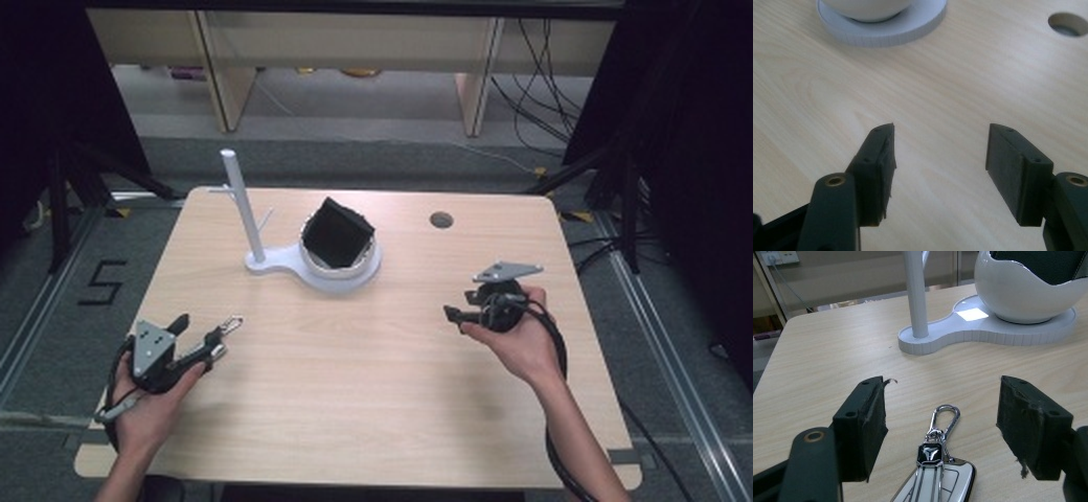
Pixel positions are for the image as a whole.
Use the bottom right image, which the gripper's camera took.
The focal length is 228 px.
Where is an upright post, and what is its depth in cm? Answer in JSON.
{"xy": [915, 293], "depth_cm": 25.5}
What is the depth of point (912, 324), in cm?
27.9
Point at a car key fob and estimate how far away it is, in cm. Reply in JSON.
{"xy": [933, 473], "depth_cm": 12.9}
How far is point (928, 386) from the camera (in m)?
0.23
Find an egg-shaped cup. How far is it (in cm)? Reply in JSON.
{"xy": [1031, 286], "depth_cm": 23.9}
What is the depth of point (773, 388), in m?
0.25
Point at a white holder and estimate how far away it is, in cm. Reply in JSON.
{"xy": [987, 330], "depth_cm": 28.4}
